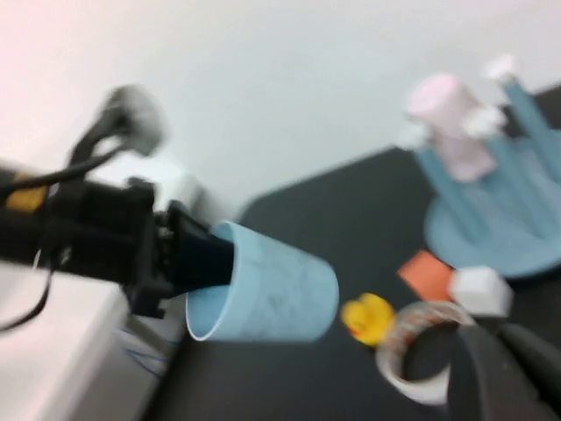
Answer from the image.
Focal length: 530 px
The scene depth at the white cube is 0.376 metres.
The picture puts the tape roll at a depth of 0.420 metres.
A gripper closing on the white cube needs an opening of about 0.044 metres.
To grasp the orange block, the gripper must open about 0.043 metres.
